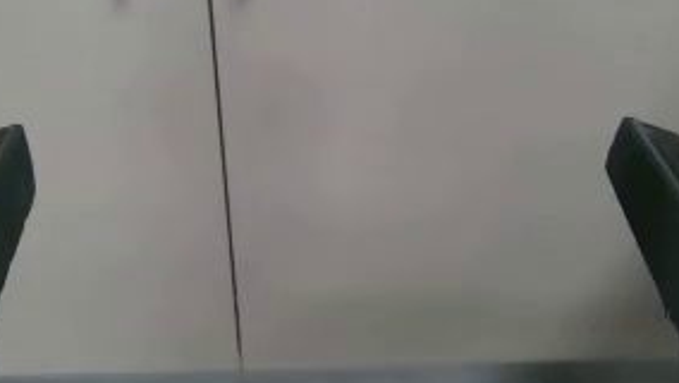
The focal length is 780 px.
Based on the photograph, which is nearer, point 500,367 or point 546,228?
point 546,228

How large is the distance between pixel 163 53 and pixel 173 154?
3.54 inches

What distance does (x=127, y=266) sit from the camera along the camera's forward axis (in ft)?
2.226

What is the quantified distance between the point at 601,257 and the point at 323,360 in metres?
0.279

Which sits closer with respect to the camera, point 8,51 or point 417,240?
point 8,51

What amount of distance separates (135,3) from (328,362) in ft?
1.398

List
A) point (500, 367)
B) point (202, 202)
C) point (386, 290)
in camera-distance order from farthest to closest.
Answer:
point (500, 367), point (386, 290), point (202, 202)

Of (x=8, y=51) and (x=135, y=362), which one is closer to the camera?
(x=8, y=51)

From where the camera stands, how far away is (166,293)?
0.705 meters

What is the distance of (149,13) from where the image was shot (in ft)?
1.711

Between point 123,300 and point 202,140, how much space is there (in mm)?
200

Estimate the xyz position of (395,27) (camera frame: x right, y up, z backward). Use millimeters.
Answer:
(37, 114, -550)

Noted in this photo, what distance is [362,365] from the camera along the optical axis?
0.801 m

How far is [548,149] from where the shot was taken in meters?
0.637

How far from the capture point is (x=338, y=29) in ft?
1.793

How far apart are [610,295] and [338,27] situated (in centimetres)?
39.1

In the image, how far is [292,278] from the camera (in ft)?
2.325

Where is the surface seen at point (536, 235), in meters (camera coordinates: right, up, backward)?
(0.168, -0.038, -0.699)

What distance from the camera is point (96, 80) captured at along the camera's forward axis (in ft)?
1.807

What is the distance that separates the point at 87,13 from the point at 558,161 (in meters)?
0.379

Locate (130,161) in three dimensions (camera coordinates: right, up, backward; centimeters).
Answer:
(-16.4, 2.3, -60.2)

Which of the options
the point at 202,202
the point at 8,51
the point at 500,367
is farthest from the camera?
the point at 500,367

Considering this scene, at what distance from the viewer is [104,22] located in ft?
1.711
